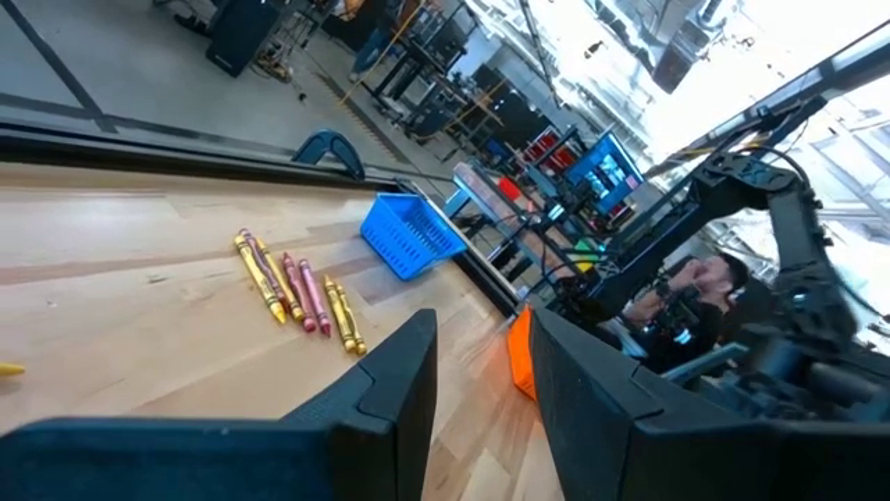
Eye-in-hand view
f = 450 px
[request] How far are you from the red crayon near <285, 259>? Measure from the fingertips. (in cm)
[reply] That's about 33.9 centimetres.
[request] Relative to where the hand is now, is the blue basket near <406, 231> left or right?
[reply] For the blue basket, it's left.
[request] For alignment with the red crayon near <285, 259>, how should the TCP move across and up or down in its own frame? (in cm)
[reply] In gripper coordinates, pointing the fingers straight at the red crayon near <285, 259> calls for a shift of 15.9 centimetres left and 8.9 centimetres down.
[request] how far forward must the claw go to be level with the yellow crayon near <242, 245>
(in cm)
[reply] That'd be 26.0 centimetres.
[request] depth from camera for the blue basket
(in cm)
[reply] Its depth is about 54.7 centimetres.
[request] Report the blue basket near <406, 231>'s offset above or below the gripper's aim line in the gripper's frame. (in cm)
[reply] The up/down offset of the blue basket near <406, 231> from the tool axis, in the end effector's frame, is 10.5 centimetres down.
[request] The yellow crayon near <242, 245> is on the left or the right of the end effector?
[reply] For the yellow crayon near <242, 245>, it's left.
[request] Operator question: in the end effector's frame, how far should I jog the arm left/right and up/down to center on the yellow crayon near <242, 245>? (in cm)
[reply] Move the gripper 18.4 centimetres left and 6.6 centimetres down.
